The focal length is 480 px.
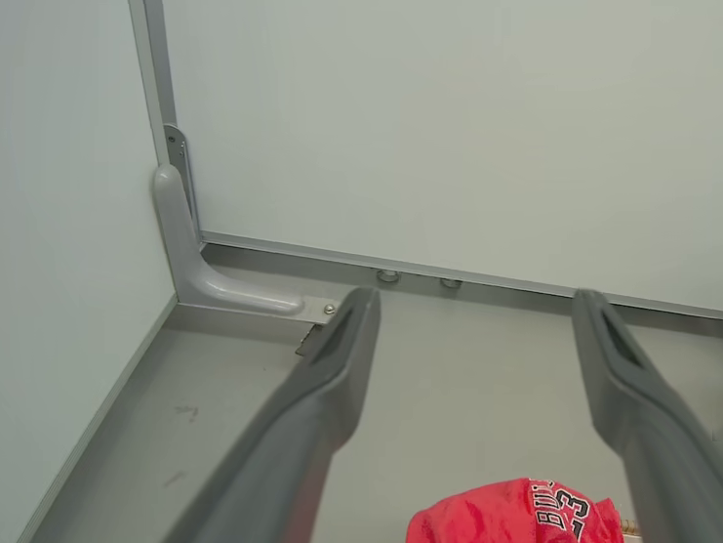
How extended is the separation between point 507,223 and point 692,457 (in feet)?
2.124

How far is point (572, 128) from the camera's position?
575mm

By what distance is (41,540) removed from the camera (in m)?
0.506

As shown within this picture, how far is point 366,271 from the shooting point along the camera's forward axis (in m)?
0.844

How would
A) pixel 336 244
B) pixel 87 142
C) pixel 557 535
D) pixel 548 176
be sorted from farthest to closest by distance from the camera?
pixel 336 244 → pixel 548 176 → pixel 87 142 → pixel 557 535

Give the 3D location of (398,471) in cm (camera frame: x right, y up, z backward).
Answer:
(4.5, -24.0, -56.9)

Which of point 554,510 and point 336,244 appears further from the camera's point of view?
point 336,244

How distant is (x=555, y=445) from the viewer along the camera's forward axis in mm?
596

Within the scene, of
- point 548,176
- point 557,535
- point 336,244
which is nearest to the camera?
point 557,535

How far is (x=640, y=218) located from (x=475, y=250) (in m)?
0.252

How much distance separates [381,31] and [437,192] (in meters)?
0.217

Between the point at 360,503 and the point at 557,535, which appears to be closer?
the point at 557,535

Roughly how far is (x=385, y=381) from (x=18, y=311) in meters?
0.413

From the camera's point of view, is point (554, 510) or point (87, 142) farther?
point (87, 142)

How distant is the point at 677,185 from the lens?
0.597 metres

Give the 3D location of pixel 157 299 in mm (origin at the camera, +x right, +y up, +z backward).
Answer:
(-231, -32, -605)

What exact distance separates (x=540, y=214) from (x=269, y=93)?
393 millimetres

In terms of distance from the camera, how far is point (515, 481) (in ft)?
1.279

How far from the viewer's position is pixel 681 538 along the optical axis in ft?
0.172

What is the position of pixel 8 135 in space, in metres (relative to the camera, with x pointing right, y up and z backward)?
(-0.228, 0.089, -0.352)

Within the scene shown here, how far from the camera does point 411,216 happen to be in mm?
693

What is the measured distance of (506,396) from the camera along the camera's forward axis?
656mm

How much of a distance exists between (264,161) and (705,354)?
0.799 m
